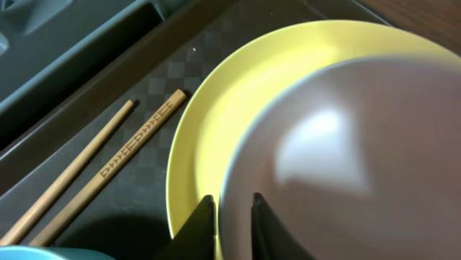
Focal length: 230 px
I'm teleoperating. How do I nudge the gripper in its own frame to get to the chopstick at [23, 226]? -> left 127 mm, then down 44 mm, then forward 33 mm
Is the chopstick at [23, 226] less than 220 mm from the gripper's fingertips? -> yes
